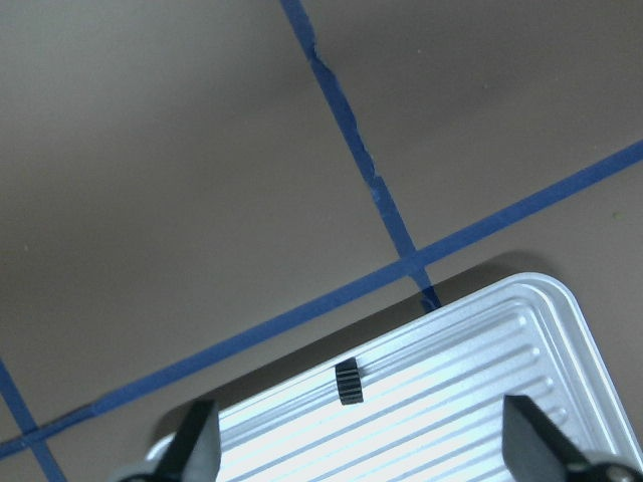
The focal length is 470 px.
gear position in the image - not in view
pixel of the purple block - no purple block visible
